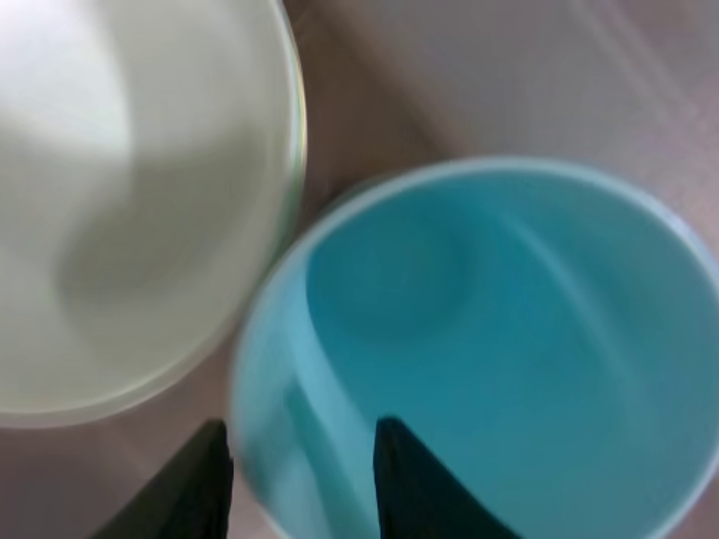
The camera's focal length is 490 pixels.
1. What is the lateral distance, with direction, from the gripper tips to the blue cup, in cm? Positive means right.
5.3
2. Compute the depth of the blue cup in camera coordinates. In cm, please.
13.5
